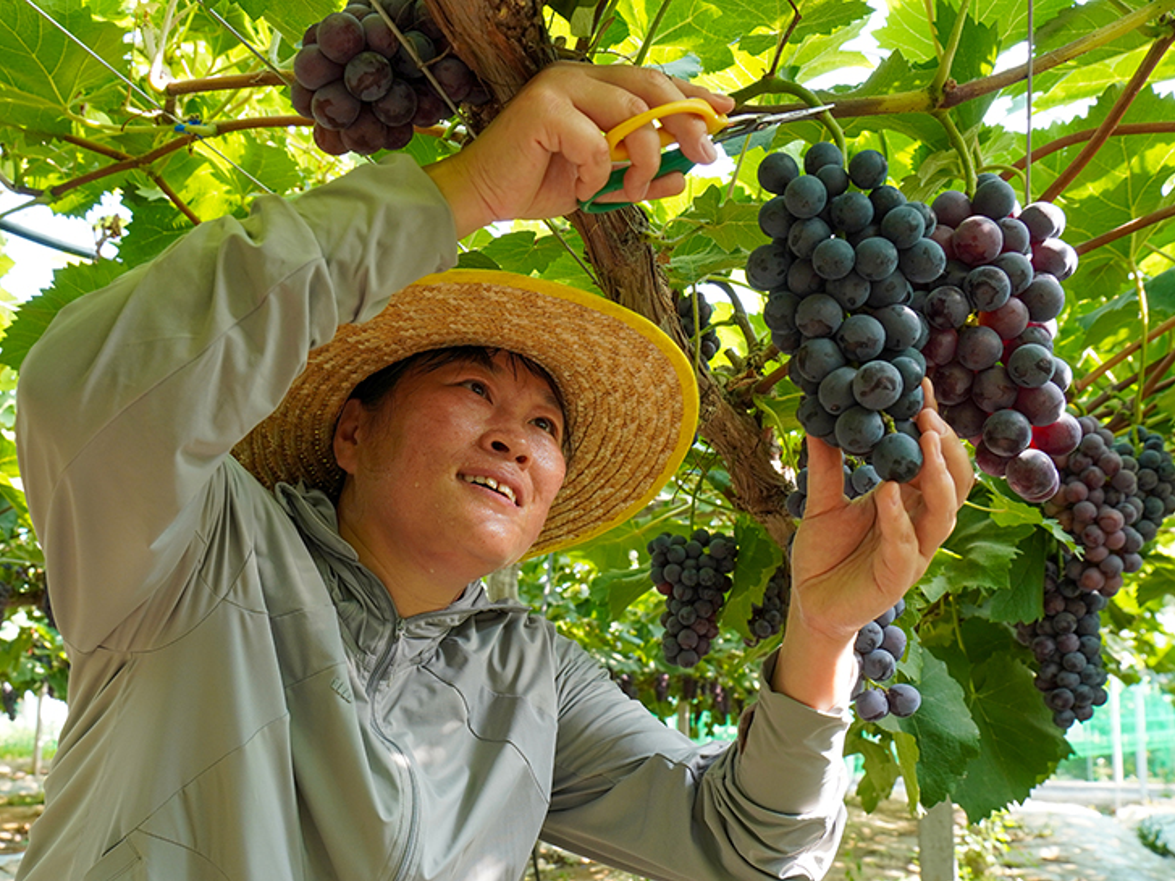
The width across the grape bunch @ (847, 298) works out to 0.10 m.
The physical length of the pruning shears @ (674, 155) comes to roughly 0.16 m.
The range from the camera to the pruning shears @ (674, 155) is 0.80 m.
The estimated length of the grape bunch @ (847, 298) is 0.19 m.
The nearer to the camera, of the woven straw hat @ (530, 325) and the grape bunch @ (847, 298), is the grape bunch.
